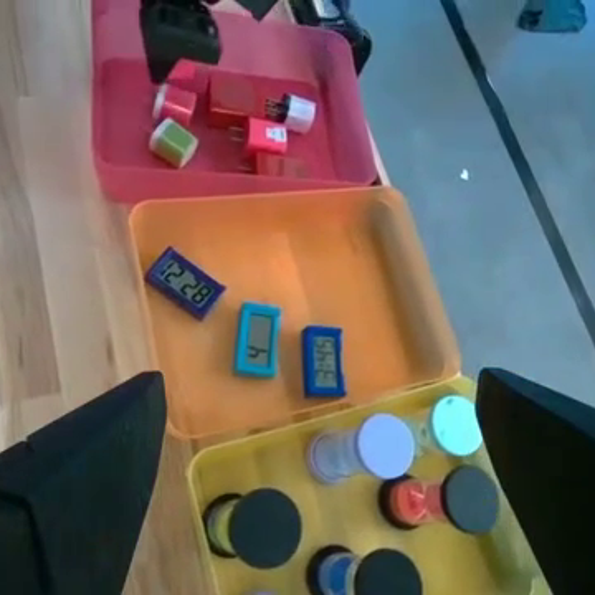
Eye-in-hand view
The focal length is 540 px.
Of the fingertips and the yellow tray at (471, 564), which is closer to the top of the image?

The fingertips

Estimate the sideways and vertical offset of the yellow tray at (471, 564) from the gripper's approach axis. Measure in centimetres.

Right 15.6 centimeters, then down 32.5 centimeters

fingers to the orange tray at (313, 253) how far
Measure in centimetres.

~42.2 centimeters

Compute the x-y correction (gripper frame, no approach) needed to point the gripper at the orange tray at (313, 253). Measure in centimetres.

Right 2.1 centimeters, then down 8.9 centimeters

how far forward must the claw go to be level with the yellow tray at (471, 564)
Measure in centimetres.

~25.6 centimeters

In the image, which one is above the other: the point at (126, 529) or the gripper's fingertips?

The gripper's fingertips

